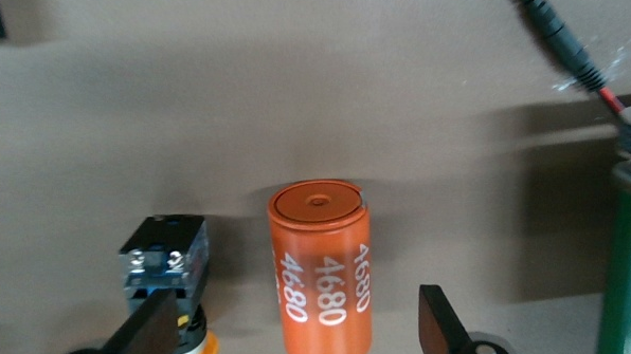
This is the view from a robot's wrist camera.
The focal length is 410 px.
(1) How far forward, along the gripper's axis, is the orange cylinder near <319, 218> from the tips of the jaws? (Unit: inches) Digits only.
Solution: 0.5
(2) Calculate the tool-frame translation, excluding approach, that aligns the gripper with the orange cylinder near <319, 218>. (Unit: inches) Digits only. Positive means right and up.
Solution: 0.3, 1.1
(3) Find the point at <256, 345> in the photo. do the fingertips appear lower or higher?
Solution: Higher.
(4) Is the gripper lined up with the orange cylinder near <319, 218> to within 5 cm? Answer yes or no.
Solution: Yes.
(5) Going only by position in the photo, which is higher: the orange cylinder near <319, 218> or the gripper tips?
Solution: The orange cylinder near <319, 218>.
